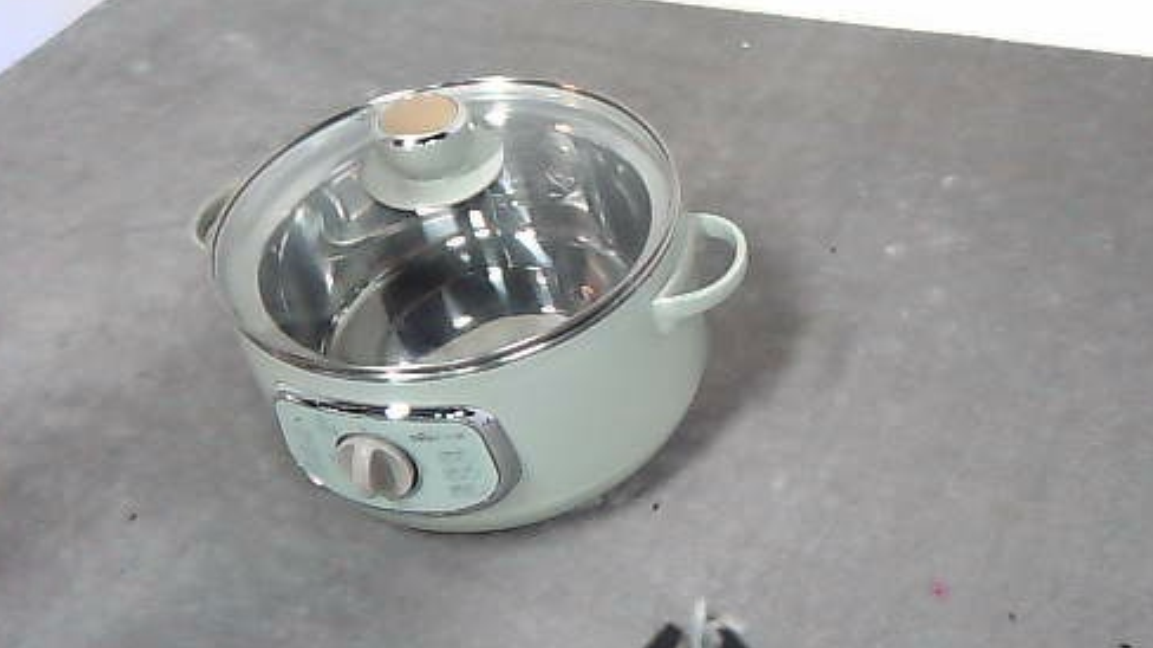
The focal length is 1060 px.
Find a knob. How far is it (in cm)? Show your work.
Position in the image: (381, 469)
Edge pixels: (335, 448), (411, 486)
Size in pixels = √((411 - 335)² + (486 - 448)²) = 85 px
Actual size ≈ 3.9 cm
Depth = focal length · actual size / size in pixels = 1060 · 3.9 / 85 = 48.6 cm
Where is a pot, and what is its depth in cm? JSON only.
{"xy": [459, 284], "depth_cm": 63.4}
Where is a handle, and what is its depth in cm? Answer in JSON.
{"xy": [669, 308], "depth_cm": 51.3}
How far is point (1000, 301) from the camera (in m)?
0.657
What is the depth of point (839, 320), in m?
0.660
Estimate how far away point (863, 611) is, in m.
0.528
